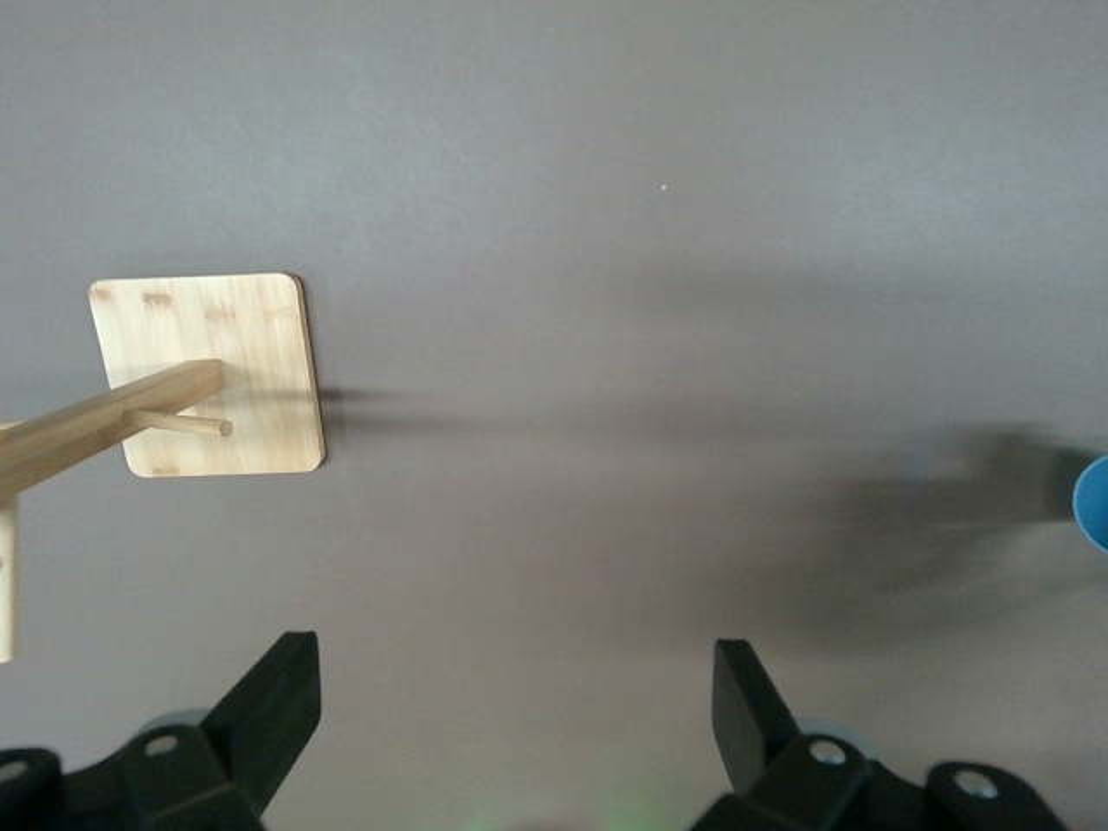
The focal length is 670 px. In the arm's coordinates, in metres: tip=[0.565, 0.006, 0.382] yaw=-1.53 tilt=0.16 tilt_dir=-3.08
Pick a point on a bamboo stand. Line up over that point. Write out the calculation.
Bamboo stand: pixel (243, 329)
Where the gripper would land: (543, 383)
Gap right in the picture ≈ -0.230 m
Gap up in the picture ≈ 0.049 m
Picture right, in the arm's axes = (cos(yaw), sin(yaw)) = (cos(-1.53), sin(-1.53)) = (0.041, -0.999)
Picture up, in the arm's axes = (-sin(yaw), cos(yaw)) = (0.999, 0.041)
Move = gap right × picture right + gap up × picture up = -0.230 × (0.041, -0.999) + 0.049 × (0.999, 0.041) = (0.040, 0.232) m
New position = tip + move = (0.565, 0.006) + (0.040, 0.232) = (0.605, 0.238) m
Length of the move = √(0.040² + 0.232²) = 0.235 m
Lined up already (within 0.02 m)? 0.235 ≥ 0.02, so no
